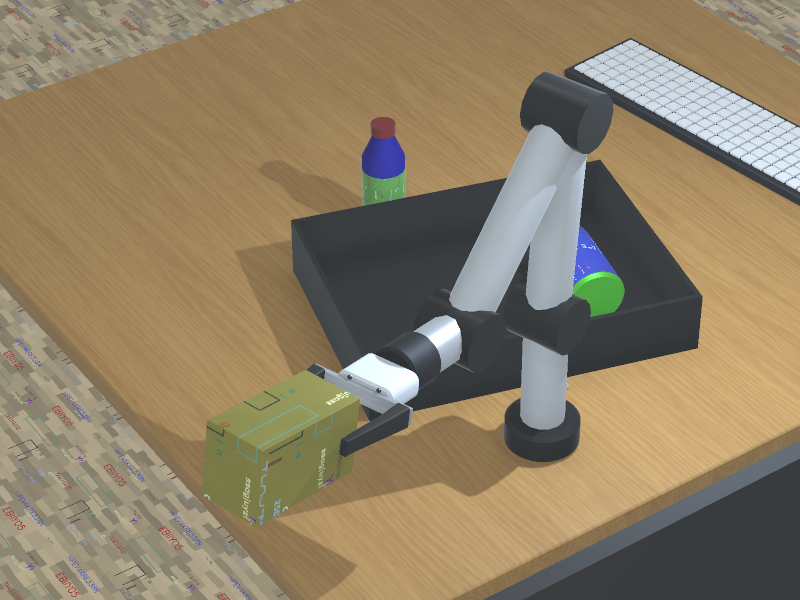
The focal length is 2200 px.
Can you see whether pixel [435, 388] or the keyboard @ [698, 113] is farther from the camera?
the keyboard @ [698, 113]
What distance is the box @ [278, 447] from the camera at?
192 centimeters
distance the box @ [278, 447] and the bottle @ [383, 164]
80 centimeters
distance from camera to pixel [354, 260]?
268 centimeters
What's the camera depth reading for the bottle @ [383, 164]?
265 centimeters
